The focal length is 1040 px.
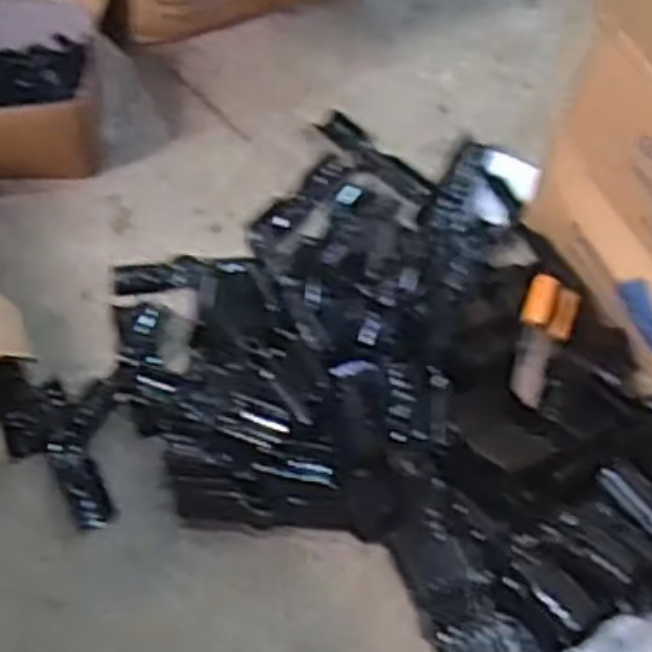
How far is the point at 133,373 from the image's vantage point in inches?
33.47

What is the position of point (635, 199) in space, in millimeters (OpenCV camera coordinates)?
(230, -96, 812)

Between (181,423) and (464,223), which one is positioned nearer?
(181,423)

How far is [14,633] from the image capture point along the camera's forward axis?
728mm

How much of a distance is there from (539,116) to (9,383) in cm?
57.5

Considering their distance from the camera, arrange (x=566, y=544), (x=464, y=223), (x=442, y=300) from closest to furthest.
(x=566, y=544) → (x=442, y=300) → (x=464, y=223)

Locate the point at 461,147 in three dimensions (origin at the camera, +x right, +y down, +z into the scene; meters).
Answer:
(0.129, -0.173, 1.024)

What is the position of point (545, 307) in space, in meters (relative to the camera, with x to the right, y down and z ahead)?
(0.175, -0.015, 0.867)

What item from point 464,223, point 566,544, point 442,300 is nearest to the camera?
point 566,544

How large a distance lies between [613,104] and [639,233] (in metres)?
0.101

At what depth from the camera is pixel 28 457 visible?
31.90 inches

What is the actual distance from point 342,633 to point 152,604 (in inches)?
5.47

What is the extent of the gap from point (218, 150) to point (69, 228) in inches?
6.89

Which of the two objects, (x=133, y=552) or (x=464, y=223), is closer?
(x=133, y=552)

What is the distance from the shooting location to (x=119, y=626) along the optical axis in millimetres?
744

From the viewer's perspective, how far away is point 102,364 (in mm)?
854

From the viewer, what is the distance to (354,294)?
2.871 ft

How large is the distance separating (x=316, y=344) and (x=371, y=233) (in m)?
0.163

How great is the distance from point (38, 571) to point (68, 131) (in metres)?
0.398

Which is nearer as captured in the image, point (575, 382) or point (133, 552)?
point (133, 552)

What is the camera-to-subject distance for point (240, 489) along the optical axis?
0.792 m

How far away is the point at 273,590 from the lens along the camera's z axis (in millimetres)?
775

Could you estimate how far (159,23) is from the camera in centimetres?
104.2
